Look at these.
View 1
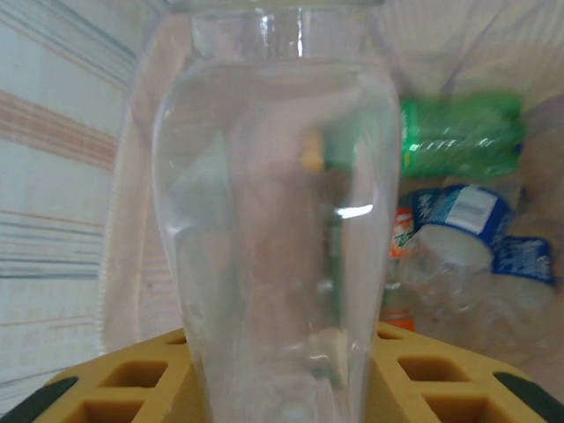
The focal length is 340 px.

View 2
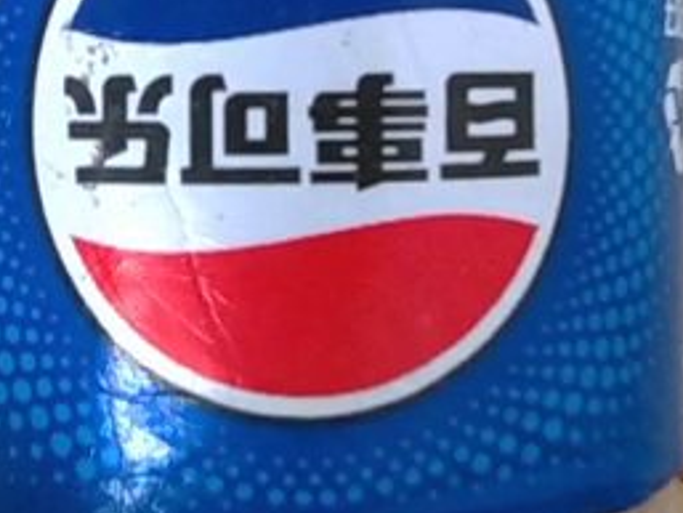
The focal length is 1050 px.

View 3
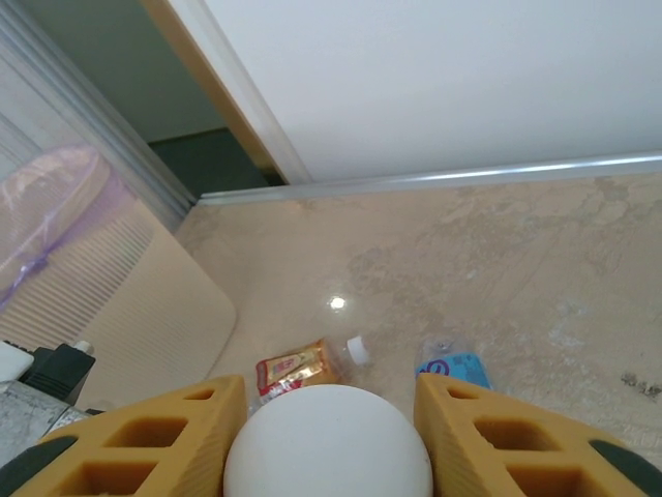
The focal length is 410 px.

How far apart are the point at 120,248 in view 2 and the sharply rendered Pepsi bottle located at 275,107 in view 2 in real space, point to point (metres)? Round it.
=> 0.01 meters.
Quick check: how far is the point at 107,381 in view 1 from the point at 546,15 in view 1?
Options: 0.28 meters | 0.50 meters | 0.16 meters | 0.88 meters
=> 0.28 meters
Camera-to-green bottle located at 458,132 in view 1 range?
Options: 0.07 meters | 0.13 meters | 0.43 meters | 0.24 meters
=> 0.24 meters
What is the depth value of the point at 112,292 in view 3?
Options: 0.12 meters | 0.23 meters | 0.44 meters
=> 0.44 meters
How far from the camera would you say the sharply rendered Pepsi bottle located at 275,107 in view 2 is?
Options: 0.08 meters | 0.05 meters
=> 0.05 meters
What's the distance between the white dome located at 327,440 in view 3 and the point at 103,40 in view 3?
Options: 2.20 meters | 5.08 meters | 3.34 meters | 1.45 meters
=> 3.34 meters
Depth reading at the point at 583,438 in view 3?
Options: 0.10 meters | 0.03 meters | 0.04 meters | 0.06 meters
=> 0.06 meters
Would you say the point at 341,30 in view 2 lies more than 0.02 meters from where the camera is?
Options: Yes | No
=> Yes
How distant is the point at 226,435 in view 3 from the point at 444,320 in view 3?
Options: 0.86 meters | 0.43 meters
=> 0.43 meters
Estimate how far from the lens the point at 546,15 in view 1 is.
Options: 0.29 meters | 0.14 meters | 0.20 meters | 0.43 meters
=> 0.20 meters
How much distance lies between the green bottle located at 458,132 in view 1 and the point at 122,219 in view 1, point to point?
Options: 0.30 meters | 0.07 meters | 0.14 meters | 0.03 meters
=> 0.30 meters
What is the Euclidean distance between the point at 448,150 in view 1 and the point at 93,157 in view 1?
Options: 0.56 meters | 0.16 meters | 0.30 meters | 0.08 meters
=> 0.30 meters
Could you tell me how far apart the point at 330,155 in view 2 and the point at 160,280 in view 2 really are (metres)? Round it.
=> 0.01 meters.
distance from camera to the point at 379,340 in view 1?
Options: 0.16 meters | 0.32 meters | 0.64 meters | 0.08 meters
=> 0.08 meters
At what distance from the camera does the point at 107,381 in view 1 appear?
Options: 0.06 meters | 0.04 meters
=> 0.06 meters
